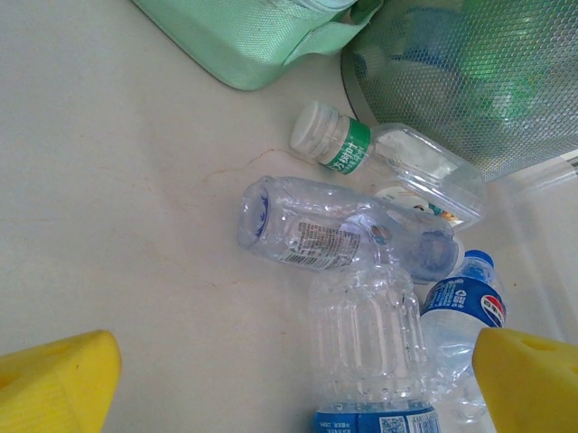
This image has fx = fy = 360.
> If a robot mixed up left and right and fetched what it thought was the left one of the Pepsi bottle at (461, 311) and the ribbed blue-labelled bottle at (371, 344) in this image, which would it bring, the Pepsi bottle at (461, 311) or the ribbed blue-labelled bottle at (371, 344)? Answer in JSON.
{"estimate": "the Pepsi bottle"}
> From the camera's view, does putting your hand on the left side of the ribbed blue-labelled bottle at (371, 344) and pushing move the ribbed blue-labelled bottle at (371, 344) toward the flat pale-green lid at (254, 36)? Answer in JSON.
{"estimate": "no"}
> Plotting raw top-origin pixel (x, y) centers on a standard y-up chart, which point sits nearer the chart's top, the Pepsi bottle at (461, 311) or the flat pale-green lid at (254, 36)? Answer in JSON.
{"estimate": "the Pepsi bottle"}
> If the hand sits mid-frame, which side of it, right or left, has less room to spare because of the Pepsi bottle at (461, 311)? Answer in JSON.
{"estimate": "right"}
